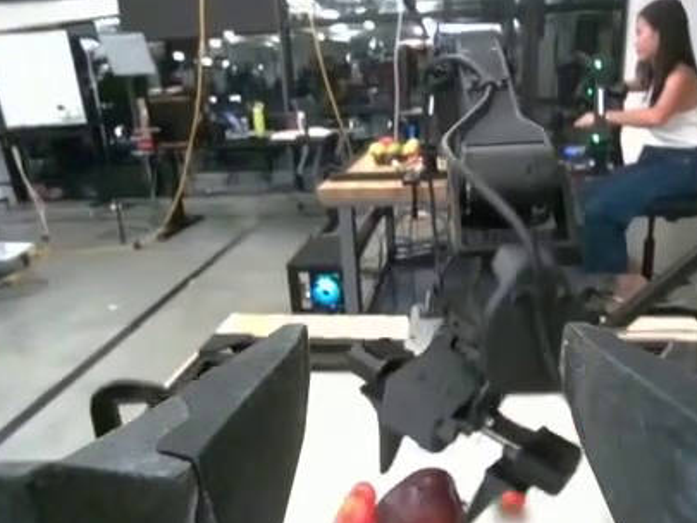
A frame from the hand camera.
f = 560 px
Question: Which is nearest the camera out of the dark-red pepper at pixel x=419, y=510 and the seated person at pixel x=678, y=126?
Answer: That's the dark-red pepper.

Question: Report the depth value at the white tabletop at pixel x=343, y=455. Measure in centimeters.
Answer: That's 61.2 cm.

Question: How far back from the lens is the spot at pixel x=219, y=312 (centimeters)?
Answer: 327.6 cm or so.

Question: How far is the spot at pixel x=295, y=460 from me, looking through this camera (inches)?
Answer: It's 3.8 in away.

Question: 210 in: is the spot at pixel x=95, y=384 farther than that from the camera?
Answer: nope

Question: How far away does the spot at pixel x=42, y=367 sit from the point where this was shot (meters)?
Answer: It's about 2.801 m away.

